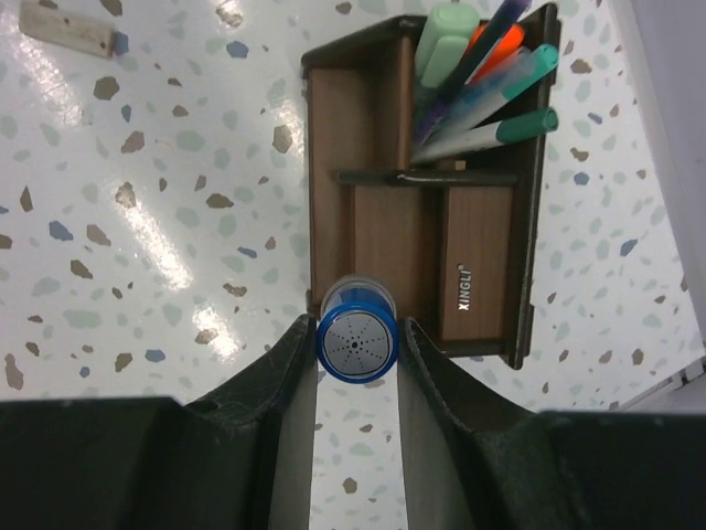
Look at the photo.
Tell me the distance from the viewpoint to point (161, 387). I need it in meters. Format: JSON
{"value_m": 0.372}
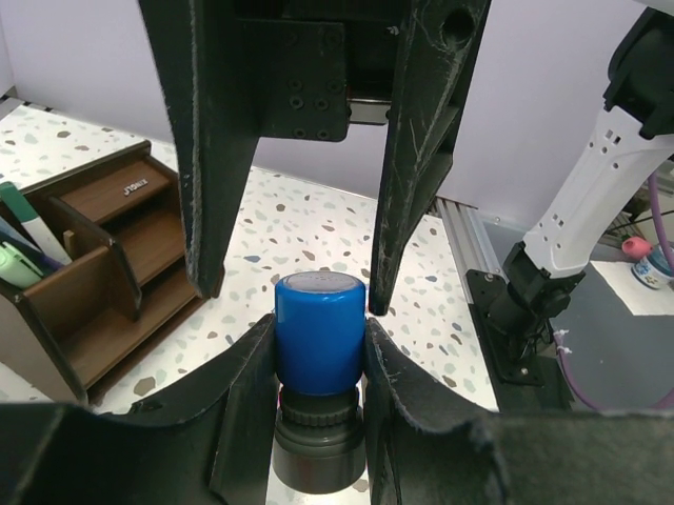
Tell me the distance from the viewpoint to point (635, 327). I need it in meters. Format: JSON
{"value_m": 0.732}
